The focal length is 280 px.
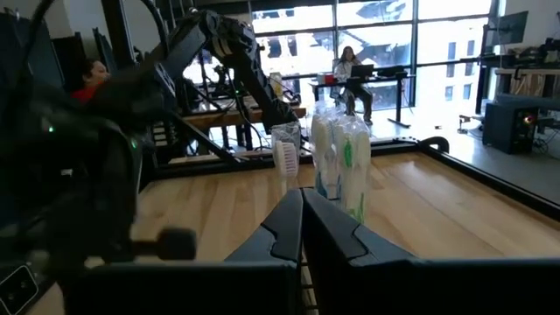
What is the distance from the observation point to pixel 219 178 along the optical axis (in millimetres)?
708

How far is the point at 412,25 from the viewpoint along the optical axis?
4.211 metres

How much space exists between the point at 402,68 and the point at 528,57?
59.97 inches

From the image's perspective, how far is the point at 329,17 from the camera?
13.526 feet

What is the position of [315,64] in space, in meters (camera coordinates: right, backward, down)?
(0.556, -4.289, -1.358)

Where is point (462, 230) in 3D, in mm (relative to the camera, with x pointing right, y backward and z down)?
(275, -424, 114)

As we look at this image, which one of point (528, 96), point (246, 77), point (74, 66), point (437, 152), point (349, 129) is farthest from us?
point (74, 66)

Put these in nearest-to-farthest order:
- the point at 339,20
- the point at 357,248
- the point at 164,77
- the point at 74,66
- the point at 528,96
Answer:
the point at 357,248, the point at 164,77, the point at 528,96, the point at 74,66, the point at 339,20

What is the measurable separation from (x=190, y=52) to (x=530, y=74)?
142.95 inches

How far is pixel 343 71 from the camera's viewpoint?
3.650 m

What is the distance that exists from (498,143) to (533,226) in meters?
3.143

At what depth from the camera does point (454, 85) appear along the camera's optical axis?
4.375 m

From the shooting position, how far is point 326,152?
0.928 feet

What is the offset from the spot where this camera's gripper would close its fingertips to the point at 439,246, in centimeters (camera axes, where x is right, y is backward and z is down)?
(21.6, -28.8, 11.0)

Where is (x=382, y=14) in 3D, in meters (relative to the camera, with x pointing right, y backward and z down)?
(1.530, -4.155, -2.055)

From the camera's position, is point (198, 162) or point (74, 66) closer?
point (198, 162)

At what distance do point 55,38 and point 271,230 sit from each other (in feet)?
13.677

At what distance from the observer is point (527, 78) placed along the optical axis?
3.002 metres

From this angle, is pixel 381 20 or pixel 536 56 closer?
pixel 536 56

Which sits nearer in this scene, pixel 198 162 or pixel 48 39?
pixel 198 162

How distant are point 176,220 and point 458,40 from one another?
5.070 metres

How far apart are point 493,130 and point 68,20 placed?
4828mm

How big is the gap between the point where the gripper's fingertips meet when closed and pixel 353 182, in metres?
0.142

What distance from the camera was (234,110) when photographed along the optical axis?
5.647ft

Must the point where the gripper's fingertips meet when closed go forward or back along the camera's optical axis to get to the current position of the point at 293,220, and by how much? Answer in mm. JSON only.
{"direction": "back", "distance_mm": 32}

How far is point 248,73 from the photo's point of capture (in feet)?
1.766

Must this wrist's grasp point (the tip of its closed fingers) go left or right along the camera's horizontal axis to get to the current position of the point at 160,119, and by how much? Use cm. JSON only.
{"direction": "left", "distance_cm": 14.6}
